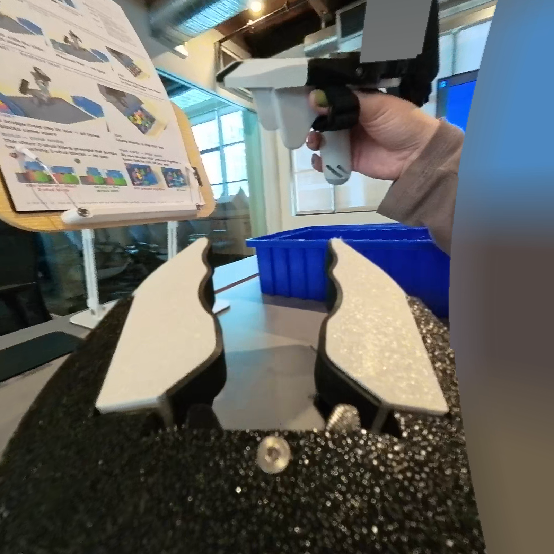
Which one is deeper in the image, pixel column 261, row 161 or pixel column 180, row 292? Answer in JSON.
Answer:
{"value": "pixel column 261, row 161"}
Pixel column 372, row 354 is how far from the camera, in inches? Answer in JSON.
Answer:
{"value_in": 2.9}
what depth is pixel column 141, row 423 at
[inches] Answer in JSON.
Answer:
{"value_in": 2.3}
Kindly provide the distance between pixel column 372, row 354 and pixel column 113, row 81. [inches] Answer in JSON.
Answer:
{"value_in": 21.7}
For the log: distance between pixel column 279, row 286 and pixel column 180, row 292, in inches? Answer in JSON.
Answer:
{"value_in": 16.0}
How far is pixel column 261, row 161 away from pixel column 170, row 183, in inches? Answer in JSON.
Answer:
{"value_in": 170.4}
